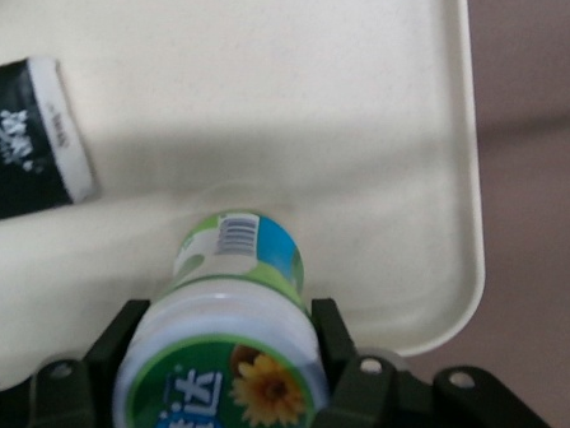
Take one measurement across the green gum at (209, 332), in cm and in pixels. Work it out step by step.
Real size ~ 4.5 cm
Edges: (135, 332), (314, 332)
Apparent size = 314 - 135 = 179 px
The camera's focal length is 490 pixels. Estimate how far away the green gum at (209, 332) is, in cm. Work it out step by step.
Distance from the camera = focal length * real size / apparent size = 490 * 4.5 / 179 = 12.3 cm
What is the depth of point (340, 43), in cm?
18.6
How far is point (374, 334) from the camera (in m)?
0.209
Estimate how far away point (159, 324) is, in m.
0.118
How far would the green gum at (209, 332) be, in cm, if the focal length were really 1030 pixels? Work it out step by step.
Distance from the camera = focal length * real size / apparent size = 1030 * 4.5 / 179 = 25.9 cm
